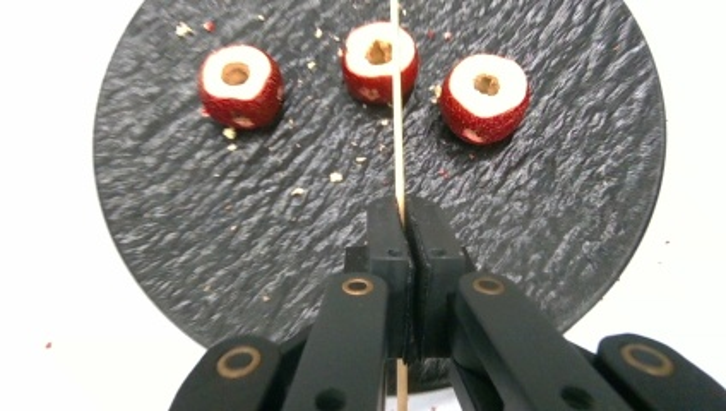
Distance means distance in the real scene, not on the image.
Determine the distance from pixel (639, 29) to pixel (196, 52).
17.4cm.

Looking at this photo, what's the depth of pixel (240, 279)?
12.5cm.

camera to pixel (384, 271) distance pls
7.7cm.

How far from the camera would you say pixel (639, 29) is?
13.7cm.

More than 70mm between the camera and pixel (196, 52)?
Yep.

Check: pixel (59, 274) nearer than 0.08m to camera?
Nope.

